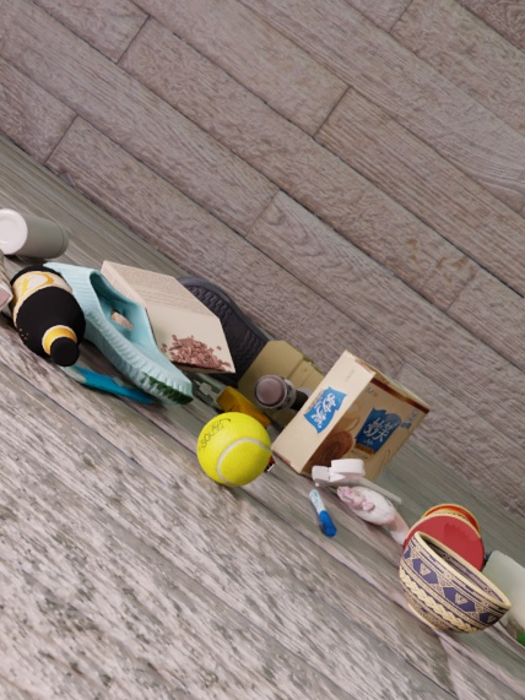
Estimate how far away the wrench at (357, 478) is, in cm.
142.6
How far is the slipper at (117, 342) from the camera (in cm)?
115.0
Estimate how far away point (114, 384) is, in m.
1.06
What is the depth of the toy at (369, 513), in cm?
135.8
